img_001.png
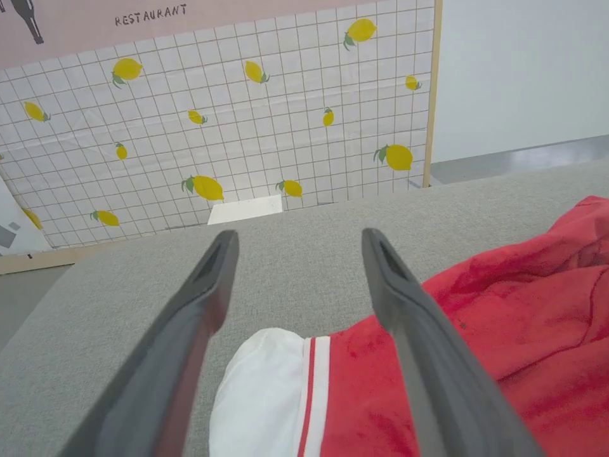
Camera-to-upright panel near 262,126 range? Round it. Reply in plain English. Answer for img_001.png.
Seen from the camera, the upright panel near 262,126 lies at a depth of 0.86 m.
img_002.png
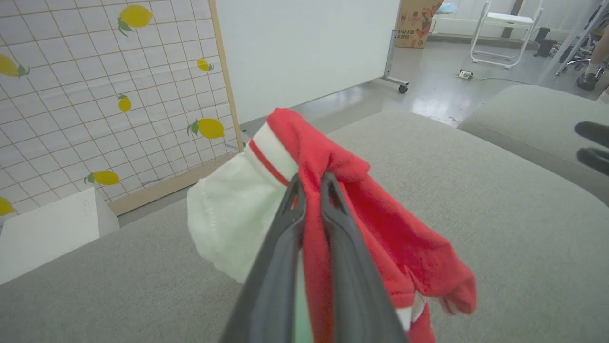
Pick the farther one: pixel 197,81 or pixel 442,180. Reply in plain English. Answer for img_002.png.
Of pixel 197,81 and pixel 442,180, the one sitting further away is pixel 197,81.
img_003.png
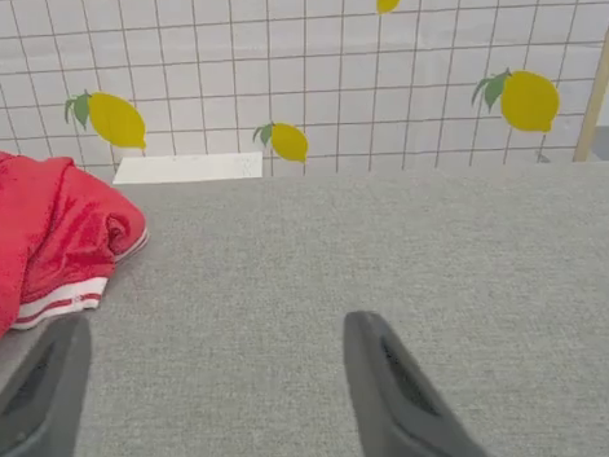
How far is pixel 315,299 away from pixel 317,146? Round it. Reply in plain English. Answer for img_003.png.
The real-world distance between pixel 315,299 and pixel 317,146 is approximately 0.69 m.
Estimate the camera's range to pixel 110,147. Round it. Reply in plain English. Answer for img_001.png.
Pixel 110,147 appears at a camera distance of 0.84 m.
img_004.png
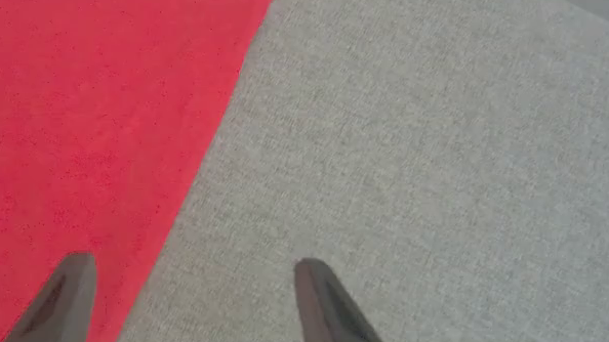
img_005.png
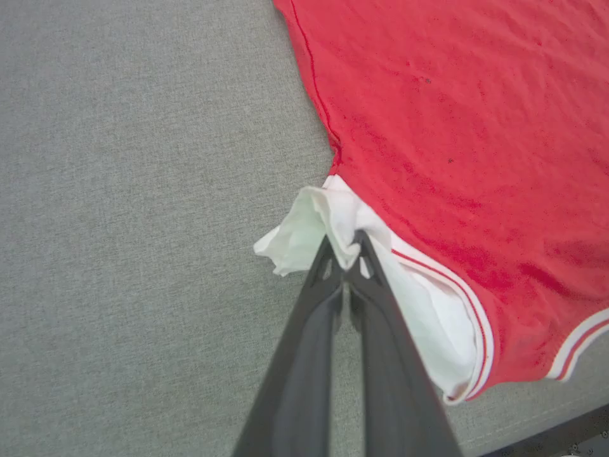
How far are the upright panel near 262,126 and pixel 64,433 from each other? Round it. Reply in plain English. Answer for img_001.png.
The real-world distance between the upright panel near 262,126 and pixel 64,433 is approximately 0.78 m.
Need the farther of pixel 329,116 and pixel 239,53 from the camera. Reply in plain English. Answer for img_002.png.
Out of pixel 329,116 and pixel 239,53, the one further from the camera is pixel 329,116.
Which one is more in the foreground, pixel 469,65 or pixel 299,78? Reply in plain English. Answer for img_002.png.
Out of pixel 469,65 and pixel 299,78, closest to the camera is pixel 299,78.
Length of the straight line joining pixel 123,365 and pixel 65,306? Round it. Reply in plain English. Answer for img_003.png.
The Euclidean distance from pixel 123,365 to pixel 65,306 measures 0.06 m.
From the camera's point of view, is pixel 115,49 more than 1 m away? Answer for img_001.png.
no
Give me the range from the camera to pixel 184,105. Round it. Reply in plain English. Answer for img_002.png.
The range from the camera to pixel 184,105 is 0.73 m.
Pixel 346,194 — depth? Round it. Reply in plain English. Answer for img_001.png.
The distance between the camera and pixel 346,194 comes out to 1.00 m.
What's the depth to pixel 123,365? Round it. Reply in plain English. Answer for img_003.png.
Pixel 123,365 lies at roughly 0.28 m from the camera.
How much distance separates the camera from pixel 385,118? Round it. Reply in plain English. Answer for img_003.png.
The range from the camera to pixel 385,118 is 0.98 m.
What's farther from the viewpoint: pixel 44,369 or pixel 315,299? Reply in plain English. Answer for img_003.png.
Of pixel 44,369 and pixel 315,299, the camera is farther from pixel 315,299.
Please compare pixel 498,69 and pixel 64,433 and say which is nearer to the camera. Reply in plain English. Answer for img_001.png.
Depth-wise, of pixel 498,69 and pixel 64,433, the nearer is pixel 64,433.
